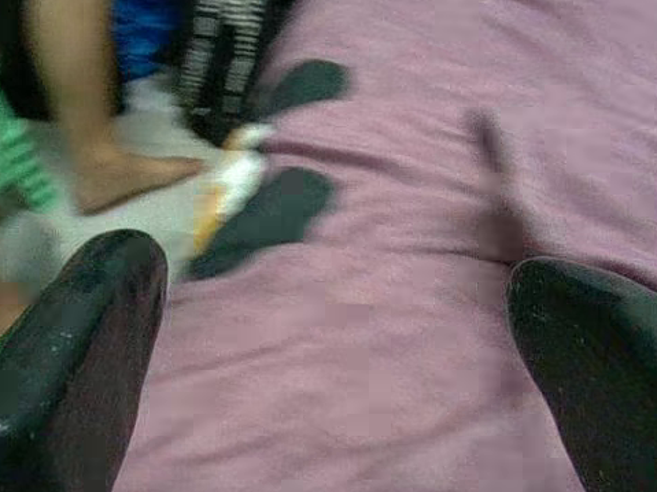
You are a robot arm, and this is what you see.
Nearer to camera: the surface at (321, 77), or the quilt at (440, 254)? The quilt at (440, 254)
